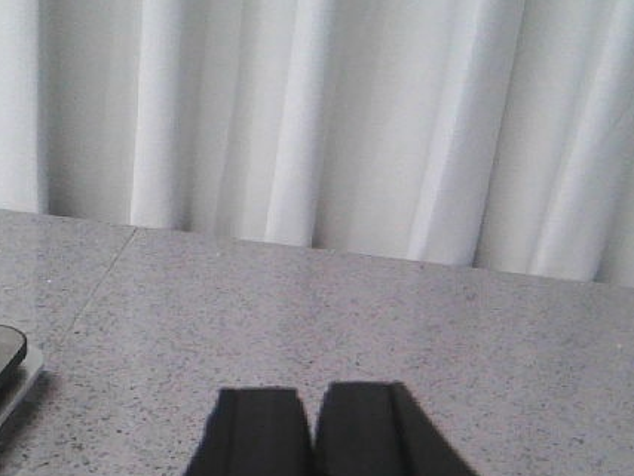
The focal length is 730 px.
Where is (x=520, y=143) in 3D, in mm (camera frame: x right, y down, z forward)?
(194, -91, 706)

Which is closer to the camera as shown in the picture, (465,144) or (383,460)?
(383,460)

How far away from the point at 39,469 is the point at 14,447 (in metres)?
0.023

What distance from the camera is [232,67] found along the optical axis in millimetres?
673

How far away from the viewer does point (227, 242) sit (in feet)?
2.283

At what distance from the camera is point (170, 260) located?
0.636 m

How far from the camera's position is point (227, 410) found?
0.333ft

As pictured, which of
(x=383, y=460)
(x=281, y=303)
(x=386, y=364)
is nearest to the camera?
(x=383, y=460)

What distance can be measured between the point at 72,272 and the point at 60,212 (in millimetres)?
149

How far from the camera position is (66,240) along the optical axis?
64.0 centimetres

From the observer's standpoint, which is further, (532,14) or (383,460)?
(532,14)

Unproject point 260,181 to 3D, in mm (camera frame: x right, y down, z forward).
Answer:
(-55, -55, 710)

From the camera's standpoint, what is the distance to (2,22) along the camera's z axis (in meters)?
0.635

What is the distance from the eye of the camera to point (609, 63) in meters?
0.661

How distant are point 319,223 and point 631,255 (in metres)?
0.317

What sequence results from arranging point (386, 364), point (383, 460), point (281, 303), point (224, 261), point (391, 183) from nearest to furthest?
point (383, 460), point (386, 364), point (281, 303), point (224, 261), point (391, 183)

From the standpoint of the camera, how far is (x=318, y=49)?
2.119ft

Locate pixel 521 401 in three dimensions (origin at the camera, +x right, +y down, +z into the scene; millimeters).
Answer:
(139, 111, 501)

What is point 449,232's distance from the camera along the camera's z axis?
0.719m

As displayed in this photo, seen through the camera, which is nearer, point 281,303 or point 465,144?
point 281,303

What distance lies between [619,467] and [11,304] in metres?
0.419

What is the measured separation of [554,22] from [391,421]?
0.638 m

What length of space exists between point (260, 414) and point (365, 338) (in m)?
0.458
